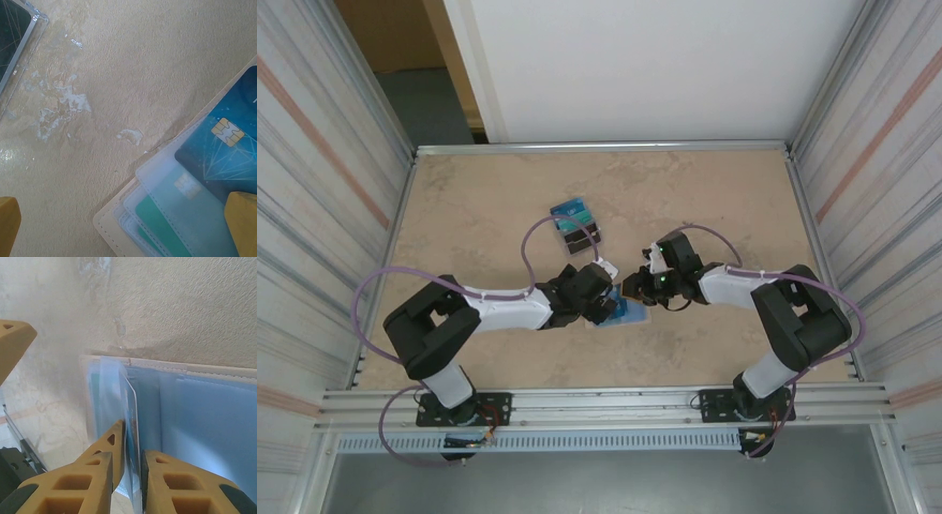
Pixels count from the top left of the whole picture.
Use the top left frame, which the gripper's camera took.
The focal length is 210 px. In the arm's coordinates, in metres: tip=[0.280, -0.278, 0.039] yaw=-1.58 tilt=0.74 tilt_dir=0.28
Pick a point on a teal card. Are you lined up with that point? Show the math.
Teal card: pixel (164, 227)
Where the gripper would land if it went straight down: (129, 199)
Gap right in the image ≈ 0.018 m
Gap up in the image ≈ -0.013 m
Image right, in the arm's axes = (cos(yaw), sin(yaw)) = (cos(-1.58), sin(-1.58)) = (-0.009, -1.000)
Image up, in the arm's axes = (-sin(yaw), cos(yaw)) = (1.000, -0.009)
Move = gap right × image right + gap up × image up = 0.018 × (-0.009, -1.000) + (-0.013) × (1.000, -0.009) = (-0.013, -0.018) m
Goal = tip + move = (0.280, -0.278) + (-0.013, -0.018) = (0.267, -0.296) m
Length of the move = √((-0.013)² + (-0.018)²) = 0.022 m
Lined up (within 0.02 m)? 0.022 ≥ 0.02, so no
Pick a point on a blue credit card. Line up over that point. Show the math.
Blue credit card: pixel (238, 144)
Where the gripper would land if it went straight down: (129, 199)
Gap right in the image ≈ 0.053 m
Gap up in the image ≈ 0.025 m
Image right, in the arm's axes = (cos(yaw), sin(yaw)) = (cos(-1.58), sin(-1.58)) = (-0.009, -1.000)
Image up, in the arm's axes = (-sin(yaw), cos(yaw)) = (1.000, -0.009)
Move = gap right × image right + gap up × image up = 0.053 × (-0.009, -1.000) + 0.025 × (1.000, -0.009) = (0.025, -0.053) m
Goal = tip + move = (0.280, -0.278) + (0.025, -0.053) = (0.305, -0.331) m
Length of the move = √(0.025² + (-0.053)²) = 0.059 m
Lined up before moving (within 0.02 m)? 0.059 ≥ 0.02, so no
